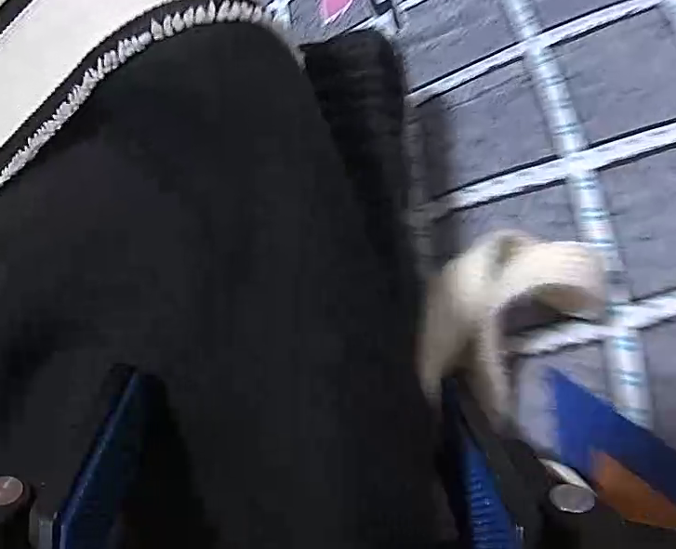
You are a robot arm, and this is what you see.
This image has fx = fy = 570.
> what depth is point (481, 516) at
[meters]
0.085 m.
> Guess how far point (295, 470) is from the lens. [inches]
3.8 in.
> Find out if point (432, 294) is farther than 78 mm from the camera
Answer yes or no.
Yes.
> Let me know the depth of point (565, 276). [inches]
4.4 in.
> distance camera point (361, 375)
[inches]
4.0 in.
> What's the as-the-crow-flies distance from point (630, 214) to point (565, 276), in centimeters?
2.6 cm.
